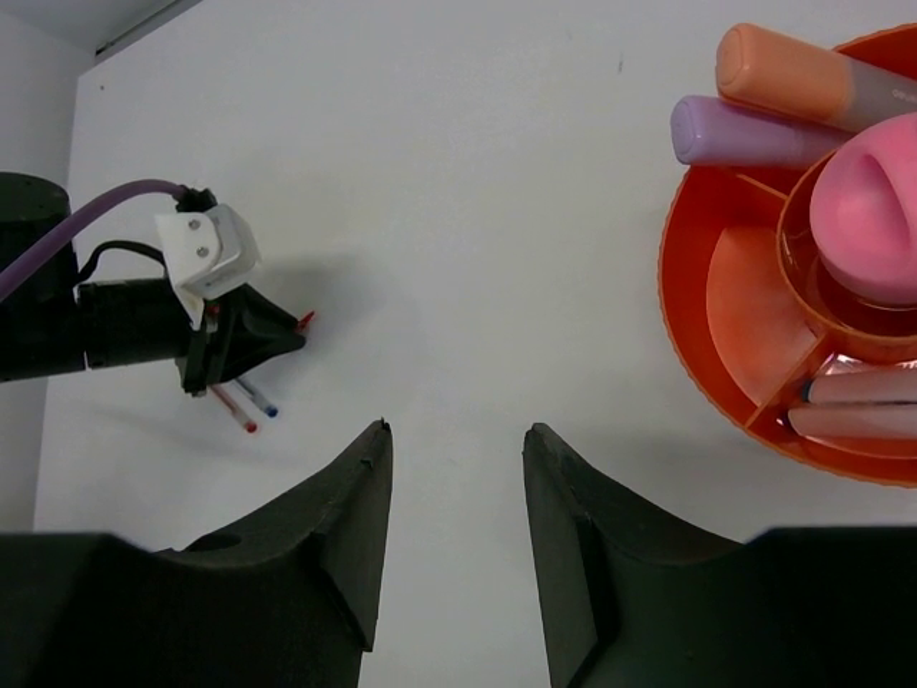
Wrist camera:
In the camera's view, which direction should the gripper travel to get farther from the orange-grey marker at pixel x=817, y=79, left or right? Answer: left
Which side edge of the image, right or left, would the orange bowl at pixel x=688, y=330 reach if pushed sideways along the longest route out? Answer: left
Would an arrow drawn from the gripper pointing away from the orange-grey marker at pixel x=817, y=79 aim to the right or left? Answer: left
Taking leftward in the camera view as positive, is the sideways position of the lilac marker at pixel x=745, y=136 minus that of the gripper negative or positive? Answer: negative
